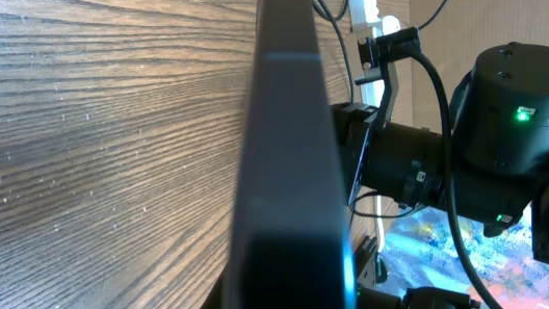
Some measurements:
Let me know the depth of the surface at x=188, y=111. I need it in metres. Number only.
0.25

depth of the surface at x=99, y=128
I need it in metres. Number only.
0.19

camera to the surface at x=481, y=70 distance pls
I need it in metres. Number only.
0.19

